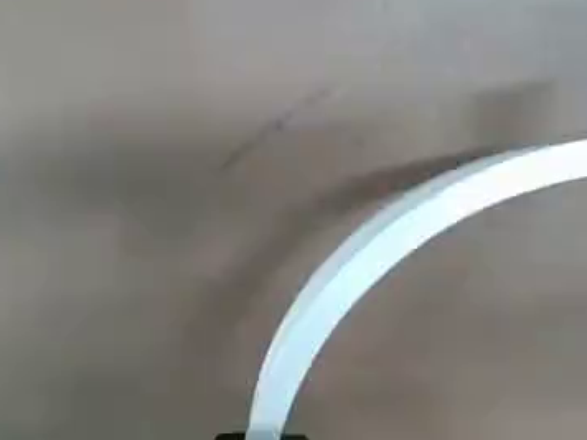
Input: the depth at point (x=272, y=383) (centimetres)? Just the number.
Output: 12.8
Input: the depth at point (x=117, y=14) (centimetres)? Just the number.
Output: 18.7
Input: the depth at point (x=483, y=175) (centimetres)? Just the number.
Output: 12.1
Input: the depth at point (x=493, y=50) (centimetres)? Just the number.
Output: 18.5
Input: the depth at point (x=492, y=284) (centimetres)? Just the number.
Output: 20.1
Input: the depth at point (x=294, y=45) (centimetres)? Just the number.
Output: 18.7
